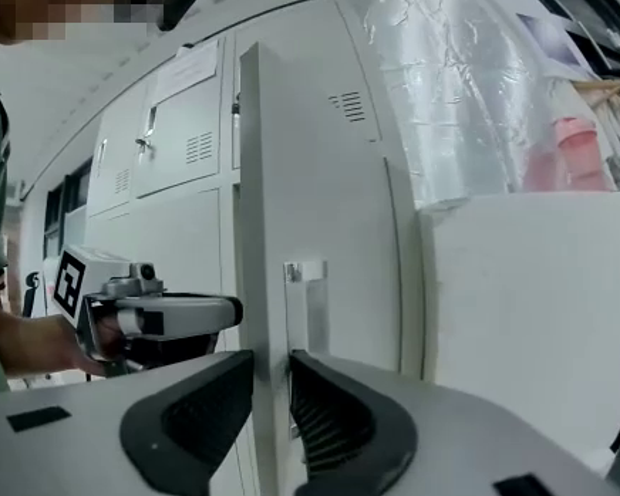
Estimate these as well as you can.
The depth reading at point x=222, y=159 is 36 centimetres.
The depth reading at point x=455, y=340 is 26 centimetres.
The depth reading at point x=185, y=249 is 37 centimetres.
